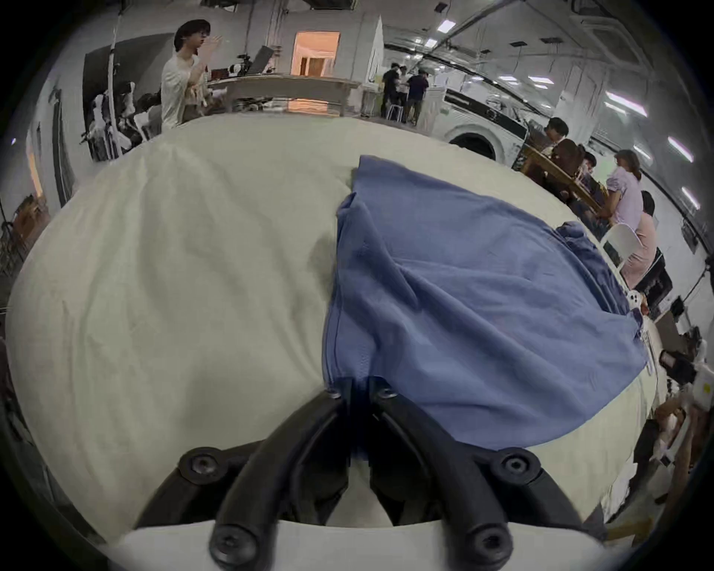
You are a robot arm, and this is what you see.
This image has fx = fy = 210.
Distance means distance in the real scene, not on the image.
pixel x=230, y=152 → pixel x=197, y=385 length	0.342m.
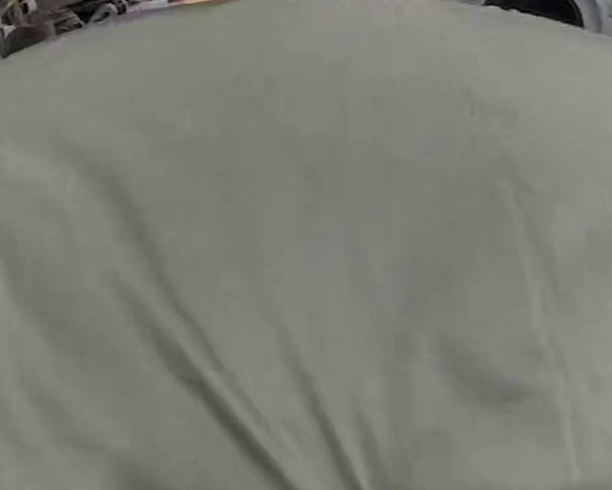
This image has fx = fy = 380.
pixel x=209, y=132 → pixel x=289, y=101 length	0.056m.
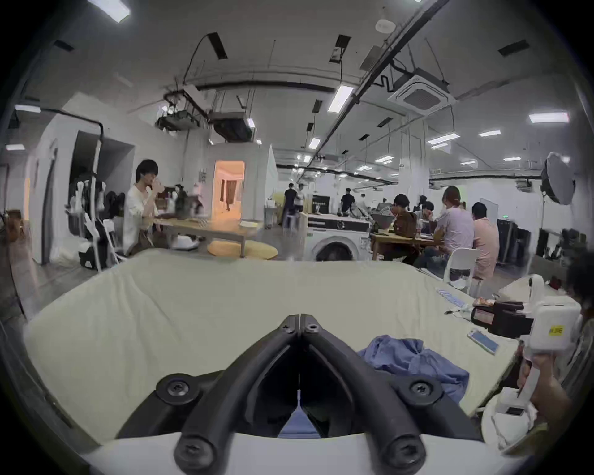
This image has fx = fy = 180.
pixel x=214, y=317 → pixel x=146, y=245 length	1.208m.
